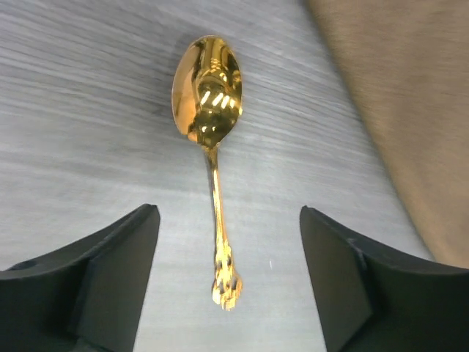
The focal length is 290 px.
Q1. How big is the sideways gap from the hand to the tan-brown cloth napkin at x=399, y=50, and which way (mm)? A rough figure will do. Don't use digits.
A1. one hundred twenty-three millimetres right

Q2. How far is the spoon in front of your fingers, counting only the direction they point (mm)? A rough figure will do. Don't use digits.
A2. forty-six millimetres

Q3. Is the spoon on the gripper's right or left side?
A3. left

